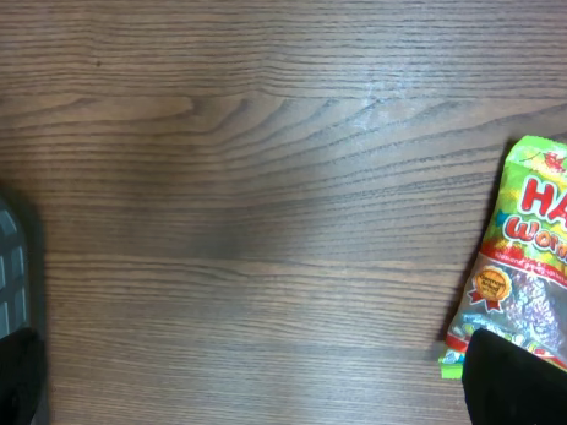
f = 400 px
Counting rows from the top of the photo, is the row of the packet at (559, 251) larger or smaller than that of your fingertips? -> smaller
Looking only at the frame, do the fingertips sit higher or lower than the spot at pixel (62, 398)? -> higher
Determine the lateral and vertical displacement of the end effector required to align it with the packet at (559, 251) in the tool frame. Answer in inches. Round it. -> right 8 inches, down 3 inches
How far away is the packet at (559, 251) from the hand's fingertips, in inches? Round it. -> 11 inches
